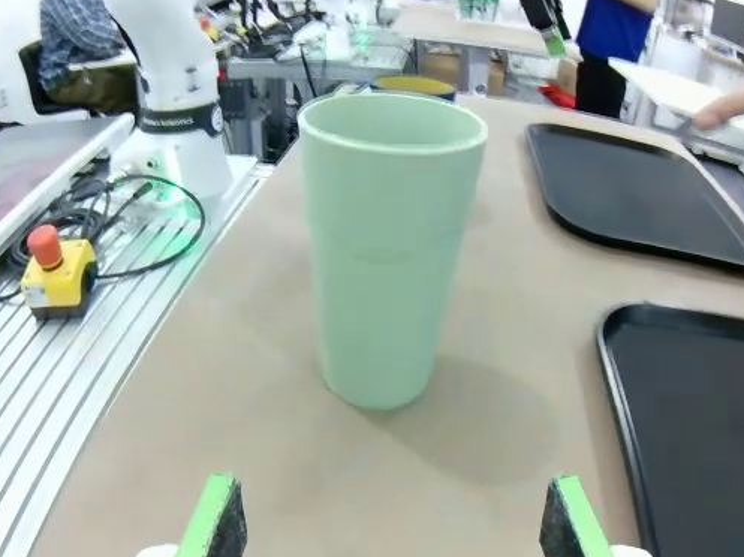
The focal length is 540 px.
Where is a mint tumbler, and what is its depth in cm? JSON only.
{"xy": [389, 249], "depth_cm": 23.8}
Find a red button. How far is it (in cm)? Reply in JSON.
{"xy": [56, 280], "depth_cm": 52.7}
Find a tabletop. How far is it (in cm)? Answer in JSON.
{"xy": [289, 473], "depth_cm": 27.9}
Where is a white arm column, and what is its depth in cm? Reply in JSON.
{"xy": [165, 39], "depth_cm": 60.0}
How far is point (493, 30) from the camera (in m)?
1.692
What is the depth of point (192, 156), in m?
0.727
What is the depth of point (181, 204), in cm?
73.7
